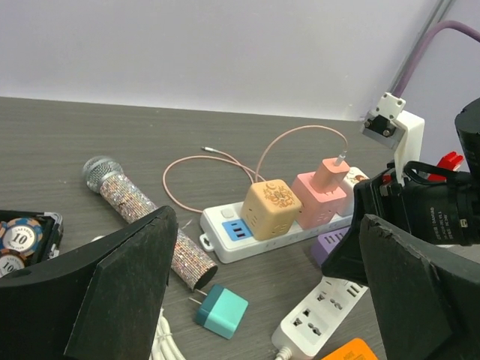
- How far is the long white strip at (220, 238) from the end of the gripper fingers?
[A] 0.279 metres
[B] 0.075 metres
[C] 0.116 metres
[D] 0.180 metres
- A
